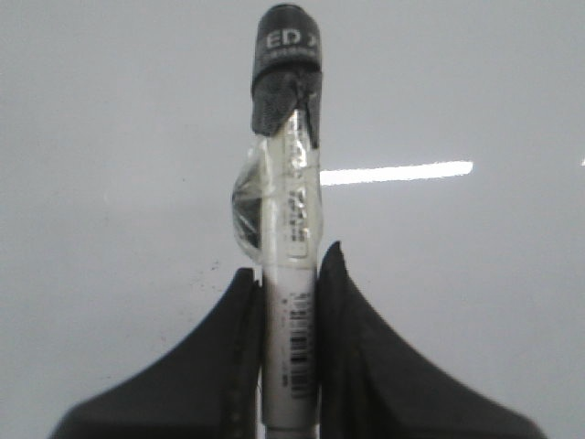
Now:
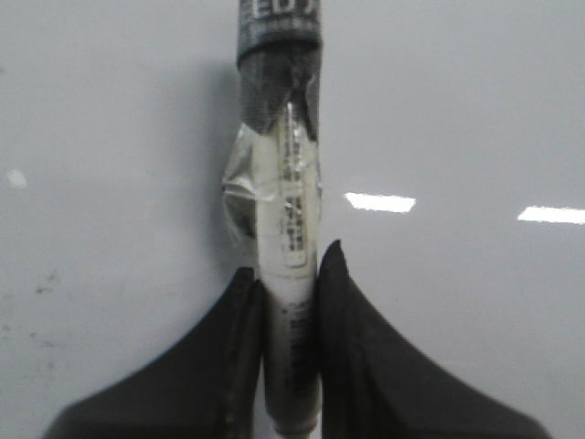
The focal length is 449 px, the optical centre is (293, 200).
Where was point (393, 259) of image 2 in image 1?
[367, 238]
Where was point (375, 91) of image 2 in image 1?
[346, 159]
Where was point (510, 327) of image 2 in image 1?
[429, 263]
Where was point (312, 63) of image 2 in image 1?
moved
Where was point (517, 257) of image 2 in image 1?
[429, 228]
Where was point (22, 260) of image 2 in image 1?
[203, 261]
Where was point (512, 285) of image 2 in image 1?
[428, 242]
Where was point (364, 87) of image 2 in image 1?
[340, 157]
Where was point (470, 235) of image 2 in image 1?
[403, 221]
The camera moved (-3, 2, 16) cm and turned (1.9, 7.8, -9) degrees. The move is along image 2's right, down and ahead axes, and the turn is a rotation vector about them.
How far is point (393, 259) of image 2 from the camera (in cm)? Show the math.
Match in image 1: (367, 238)
Lens distortion: small
Without the rotation = (367, 238) rotated by (-1.9, -7.8, 9) degrees = (298, 259)
Shift in x = 298 - 393 = -95 px
Pixels from centre = 298 - 293 = 5 px
Depth = (focal length * move right - pixels from centre * move ahead) / shift = (449 * (-3) - 5 * 16) / (-95) = (-1347 - 80) / (-95) = -1427 / (-95) = 15.0 cm
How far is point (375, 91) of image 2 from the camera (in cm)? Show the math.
Match in image 1: (346, 159)
Lens distortion: small
Without the rotation = (346, 159) rotated by (-1.9, -7.8, 9) degrees = (289, 178)
Shift in y = 178 - 91 = 87 px
Pixels from centre = 178 - 200 = -22 px
Depth = (focal length * move down - pixels from centre * move ahead) / shift = (449 * 2 - (-22) * 16) / 87 = (898 - (-352)) / 87 = 1250 / 87 = 14.4 cm
